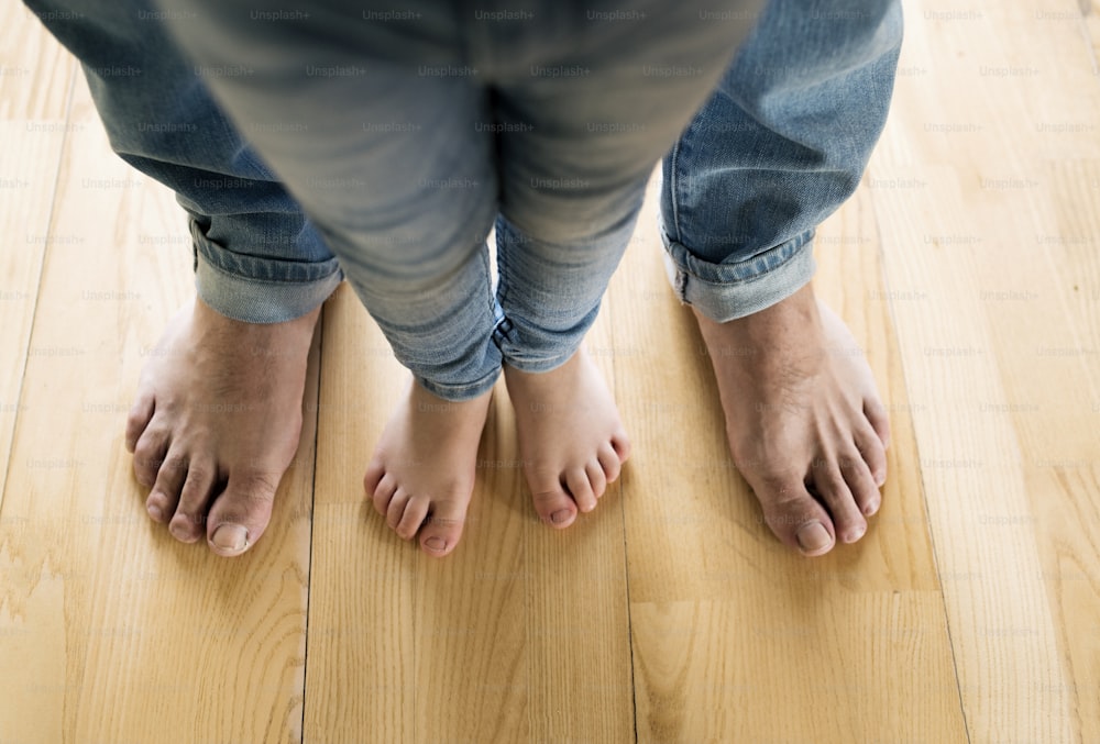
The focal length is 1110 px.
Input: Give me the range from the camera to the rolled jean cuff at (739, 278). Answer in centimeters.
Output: 79cm
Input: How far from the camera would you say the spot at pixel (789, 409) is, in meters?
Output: 0.83m
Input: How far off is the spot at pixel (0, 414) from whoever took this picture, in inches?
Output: 33in
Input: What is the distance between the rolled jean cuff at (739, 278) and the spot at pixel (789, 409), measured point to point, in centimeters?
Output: 11cm
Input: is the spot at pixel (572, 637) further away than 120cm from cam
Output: no
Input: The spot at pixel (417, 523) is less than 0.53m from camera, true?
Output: no
